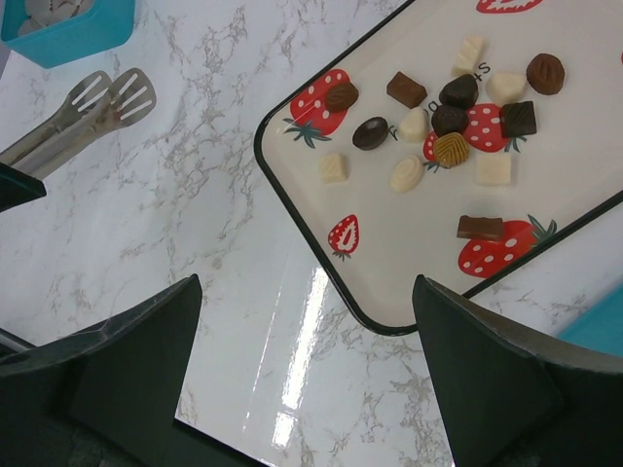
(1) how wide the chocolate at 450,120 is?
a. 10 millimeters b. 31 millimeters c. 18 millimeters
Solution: b
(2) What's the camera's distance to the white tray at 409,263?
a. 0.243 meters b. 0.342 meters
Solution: b
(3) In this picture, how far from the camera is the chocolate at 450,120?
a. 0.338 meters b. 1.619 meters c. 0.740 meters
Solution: a
